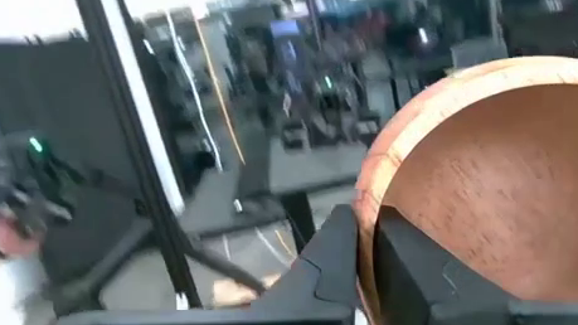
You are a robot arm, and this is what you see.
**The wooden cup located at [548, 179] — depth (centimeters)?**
~12 cm

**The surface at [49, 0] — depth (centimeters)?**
~301 cm

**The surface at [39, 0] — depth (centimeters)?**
~297 cm

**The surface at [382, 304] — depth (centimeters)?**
~9 cm

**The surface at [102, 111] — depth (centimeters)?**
~319 cm

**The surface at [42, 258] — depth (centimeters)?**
~298 cm

